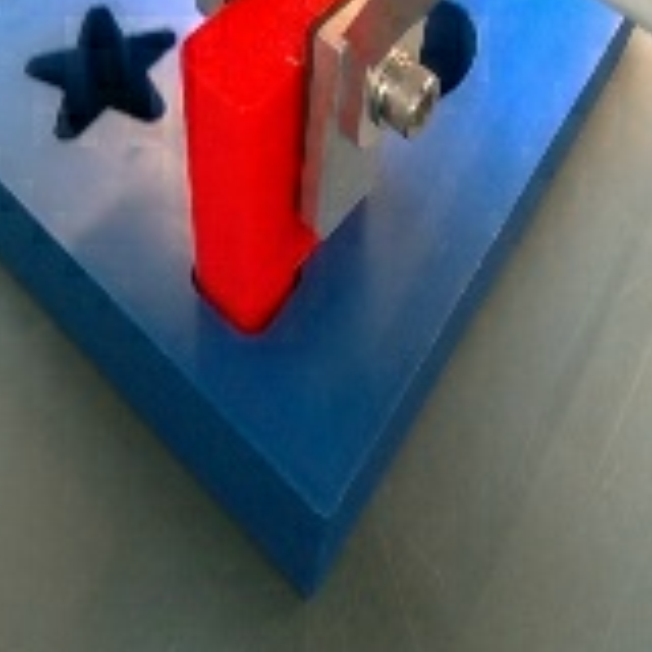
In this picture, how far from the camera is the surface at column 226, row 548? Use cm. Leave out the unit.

18.1

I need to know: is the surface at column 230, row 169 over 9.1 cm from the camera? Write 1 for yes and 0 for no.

1

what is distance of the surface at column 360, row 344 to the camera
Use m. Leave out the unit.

0.156

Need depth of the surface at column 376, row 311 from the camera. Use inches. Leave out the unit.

6.3

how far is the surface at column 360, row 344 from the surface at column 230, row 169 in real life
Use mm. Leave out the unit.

51

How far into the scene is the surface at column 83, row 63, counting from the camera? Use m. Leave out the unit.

0.194

